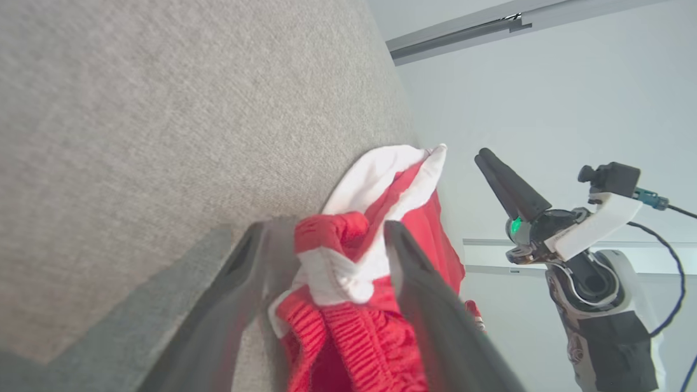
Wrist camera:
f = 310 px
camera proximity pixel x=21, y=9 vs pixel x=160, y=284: Pixel x=21, y=9.
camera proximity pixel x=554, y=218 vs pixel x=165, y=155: Pixel x=165, y=155.
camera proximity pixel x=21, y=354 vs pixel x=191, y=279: Pixel x=21, y=354.
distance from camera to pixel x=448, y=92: 0.67 m.
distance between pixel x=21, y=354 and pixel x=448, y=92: 0.72 m.
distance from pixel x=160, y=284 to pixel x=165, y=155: 0.04 m.
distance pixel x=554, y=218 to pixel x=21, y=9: 0.38 m.
